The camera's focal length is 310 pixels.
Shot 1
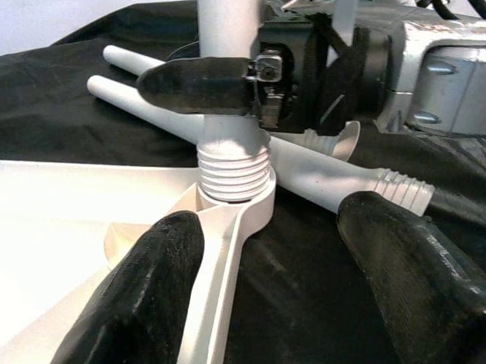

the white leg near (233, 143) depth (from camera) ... 18.5 centimeters
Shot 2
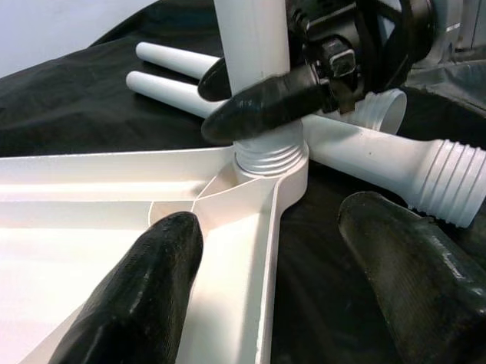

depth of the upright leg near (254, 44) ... 15.2 centimeters
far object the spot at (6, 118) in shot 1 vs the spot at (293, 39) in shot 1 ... the spot at (6, 118) in shot 1
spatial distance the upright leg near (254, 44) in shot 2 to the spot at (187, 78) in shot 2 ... 23.1 centimeters
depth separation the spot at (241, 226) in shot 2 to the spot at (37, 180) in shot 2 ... 6.4 centimeters
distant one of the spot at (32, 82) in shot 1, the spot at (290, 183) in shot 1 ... the spot at (32, 82) in shot 1
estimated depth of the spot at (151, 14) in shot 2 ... 48.4 centimeters
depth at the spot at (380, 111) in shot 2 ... 21.1 centimeters
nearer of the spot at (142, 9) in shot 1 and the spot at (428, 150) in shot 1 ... the spot at (428, 150) in shot 1
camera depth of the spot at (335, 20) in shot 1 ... 12.9 centimeters
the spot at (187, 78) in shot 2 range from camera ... 36.4 centimeters
